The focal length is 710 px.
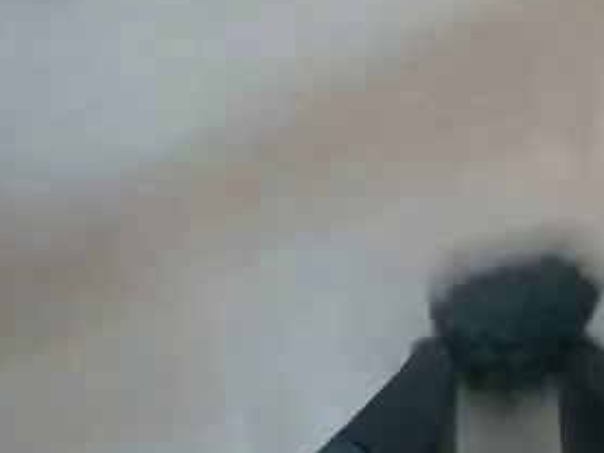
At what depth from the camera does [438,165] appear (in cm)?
12.4

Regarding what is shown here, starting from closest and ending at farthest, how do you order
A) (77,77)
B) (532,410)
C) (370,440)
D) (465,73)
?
(370,440)
(532,410)
(465,73)
(77,77)

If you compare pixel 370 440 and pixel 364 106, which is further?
pixel 364 106

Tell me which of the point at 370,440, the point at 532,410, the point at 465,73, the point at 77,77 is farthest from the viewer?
the point at 77,77

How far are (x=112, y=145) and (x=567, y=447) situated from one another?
9.8cm

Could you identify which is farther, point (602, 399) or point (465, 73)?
point (465, 73)

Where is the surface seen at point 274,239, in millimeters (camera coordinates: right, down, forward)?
(-4, 2, 129)

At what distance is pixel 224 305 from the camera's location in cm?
12.7

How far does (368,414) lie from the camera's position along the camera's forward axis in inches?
3.09

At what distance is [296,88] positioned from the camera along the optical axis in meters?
0.137

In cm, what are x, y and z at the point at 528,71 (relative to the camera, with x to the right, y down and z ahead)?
(4.1, -2.8, 12.5)

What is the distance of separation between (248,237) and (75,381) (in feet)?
0.123

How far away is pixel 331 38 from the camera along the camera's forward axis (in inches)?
5.44

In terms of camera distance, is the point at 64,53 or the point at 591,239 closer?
the point at 591,239

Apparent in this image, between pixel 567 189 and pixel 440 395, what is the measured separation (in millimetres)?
50

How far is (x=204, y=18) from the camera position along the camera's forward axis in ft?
0.481

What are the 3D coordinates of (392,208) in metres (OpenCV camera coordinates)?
(0.016, -0.003, 0.124)

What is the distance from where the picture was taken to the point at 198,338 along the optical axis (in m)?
0.126

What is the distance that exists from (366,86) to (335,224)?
27 mm

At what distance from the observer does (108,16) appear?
0.152 metres

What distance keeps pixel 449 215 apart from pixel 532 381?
0.032 m

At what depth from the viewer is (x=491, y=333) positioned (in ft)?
0.354

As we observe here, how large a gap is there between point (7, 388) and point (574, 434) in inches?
3.73
